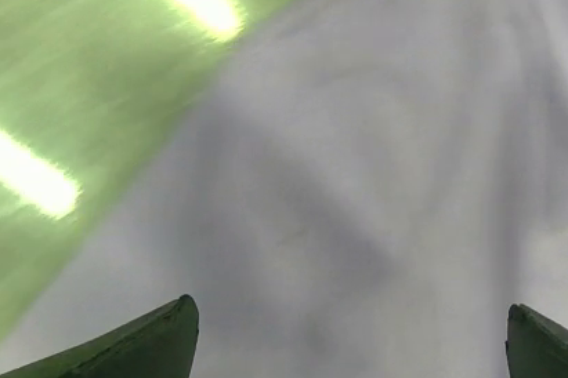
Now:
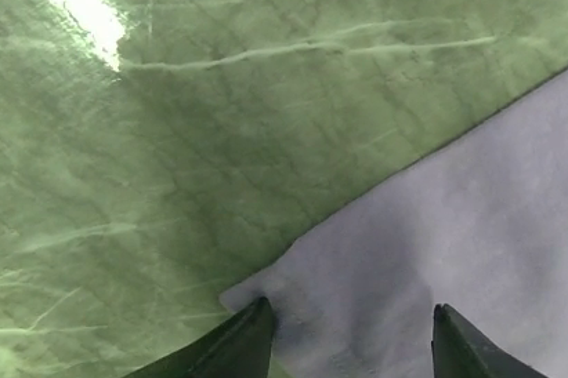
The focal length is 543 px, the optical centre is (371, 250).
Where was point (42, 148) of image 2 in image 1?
out of view
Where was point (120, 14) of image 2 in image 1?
out of view
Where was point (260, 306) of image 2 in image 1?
on the gripper
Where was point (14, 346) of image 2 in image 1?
out of view
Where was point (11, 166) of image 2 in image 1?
out of view
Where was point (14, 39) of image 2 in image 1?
out of view
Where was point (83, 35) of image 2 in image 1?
out of view
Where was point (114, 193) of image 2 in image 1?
out of view
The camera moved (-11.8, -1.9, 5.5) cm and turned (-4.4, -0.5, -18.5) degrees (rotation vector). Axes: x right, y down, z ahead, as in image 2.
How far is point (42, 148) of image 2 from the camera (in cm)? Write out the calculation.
Same point in image 1: out of view, so can't triangulate
Depth by eye ≈ 12.0 cm
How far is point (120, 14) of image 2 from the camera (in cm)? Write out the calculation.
Same point in image 1: out of view, so can't triangulate
Depth by eye ≈ 11.1 cm
